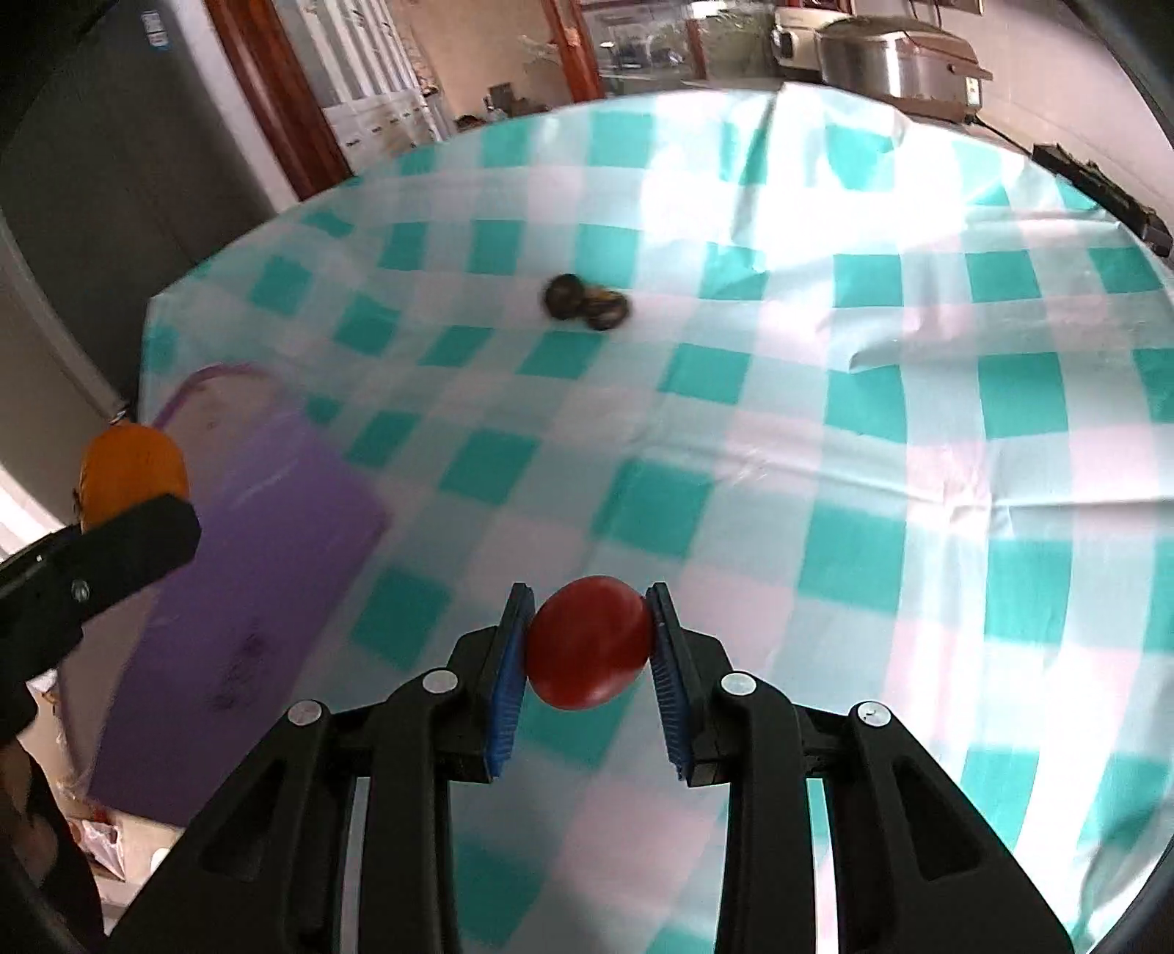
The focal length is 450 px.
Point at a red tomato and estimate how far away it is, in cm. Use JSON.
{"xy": [588, 641], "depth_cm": 10.0}
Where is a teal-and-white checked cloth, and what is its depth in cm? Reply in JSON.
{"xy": [874, 415], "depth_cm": 24.1}
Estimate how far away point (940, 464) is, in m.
0.206
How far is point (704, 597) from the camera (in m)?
0.208
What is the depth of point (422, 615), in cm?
23.5
